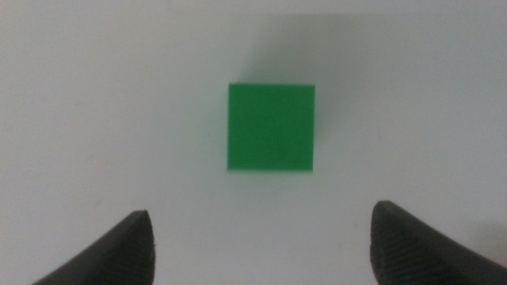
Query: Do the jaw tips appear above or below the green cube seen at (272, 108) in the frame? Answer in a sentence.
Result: The jaw tips appear below the green cube seen at (272, 108) in the frame.
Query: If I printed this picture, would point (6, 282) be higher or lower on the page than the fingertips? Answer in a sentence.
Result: Point (6, 282) is lower in the picture.
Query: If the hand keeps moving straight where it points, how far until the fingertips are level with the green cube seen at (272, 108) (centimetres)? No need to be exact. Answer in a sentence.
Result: Projected onto the approach axis, the distance from the fingertips to the green cube seen at (272, 108) comes to 9 centimetres.
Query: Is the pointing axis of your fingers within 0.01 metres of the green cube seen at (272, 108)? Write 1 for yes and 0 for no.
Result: 0
